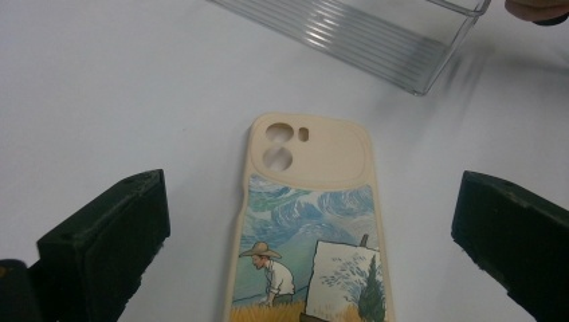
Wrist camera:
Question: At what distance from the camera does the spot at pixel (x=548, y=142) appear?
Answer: 23.0 cm

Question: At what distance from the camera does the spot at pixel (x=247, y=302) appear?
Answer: 13.8 cm

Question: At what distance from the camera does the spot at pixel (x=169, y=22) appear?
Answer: 27.5 cm

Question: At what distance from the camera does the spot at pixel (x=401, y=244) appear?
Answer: 17.1 cm

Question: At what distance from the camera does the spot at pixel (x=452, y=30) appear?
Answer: 31.1 cm

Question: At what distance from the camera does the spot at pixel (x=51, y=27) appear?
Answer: 25.5 cm

